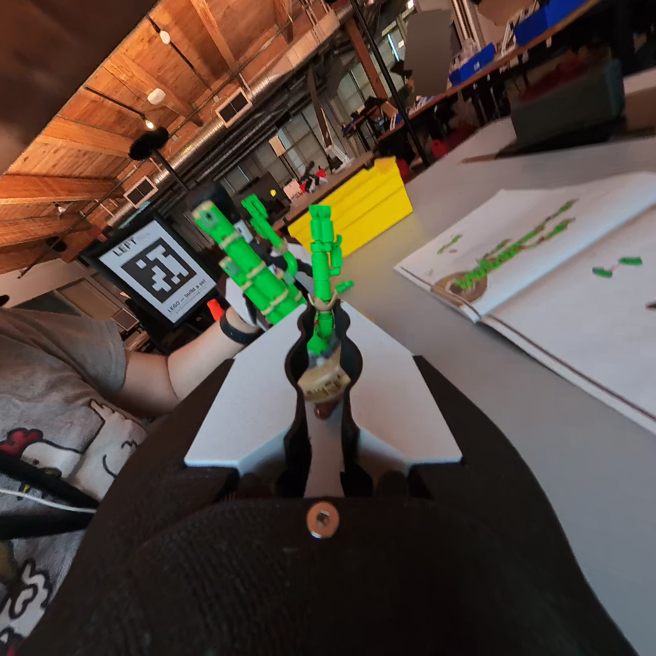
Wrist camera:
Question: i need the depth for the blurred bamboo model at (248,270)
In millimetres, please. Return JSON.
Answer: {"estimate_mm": 195}

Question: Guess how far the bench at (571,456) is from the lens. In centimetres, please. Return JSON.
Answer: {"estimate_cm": 12.9}

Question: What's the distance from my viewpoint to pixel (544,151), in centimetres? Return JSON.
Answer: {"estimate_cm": 40.3}

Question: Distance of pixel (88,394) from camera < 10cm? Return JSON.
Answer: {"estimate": false}

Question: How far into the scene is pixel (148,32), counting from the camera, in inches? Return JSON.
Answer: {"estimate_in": 142.1}

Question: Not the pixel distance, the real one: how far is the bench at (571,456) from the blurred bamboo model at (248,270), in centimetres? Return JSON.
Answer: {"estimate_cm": 20.9}

